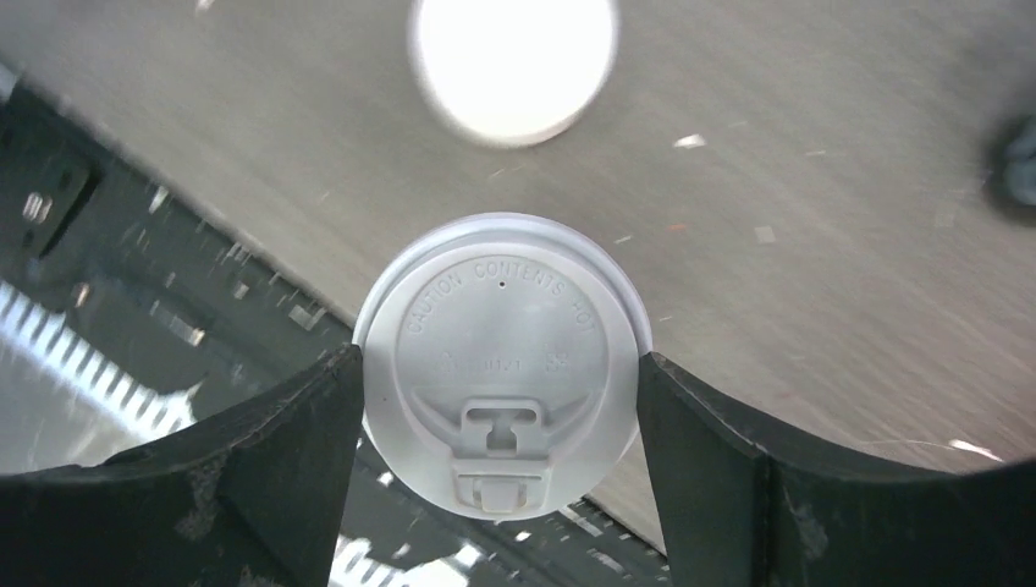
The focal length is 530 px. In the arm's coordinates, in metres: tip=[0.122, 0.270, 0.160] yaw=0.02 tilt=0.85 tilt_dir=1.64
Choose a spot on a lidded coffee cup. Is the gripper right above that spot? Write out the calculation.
Lidded coffee cup: pixel (501, 355)
Spot straight below the gripper: (501, 364)
Gap right in the picture ≈ 0.000 m
Gap up in the picture ≈ 0.003 m
Picture right, in the arm's axes = (cos(yaw), sin(yaw)) = (cos(0.02), sin(0.02)) = (1.000, 0.020)
Picture up, in the arm's axes = (-sin(yaw), cos(yaw)) = (-0.020, 1.000)
Move = gap right × picture right + gap up × picture up = 0.000 × (1.000, 0.020) + 0.003 × (-0.020, 1.000) = (0.000, 0.003) m
Target = tip + move = (0.122, 0.270) + (0.000, 0.003) = (0.122, 0.273) m
Length of the move = √(0.000² + 0.003²) = 0.003 m
Lined up (within 0.02 m)? 0.003 < 0.02, so yes
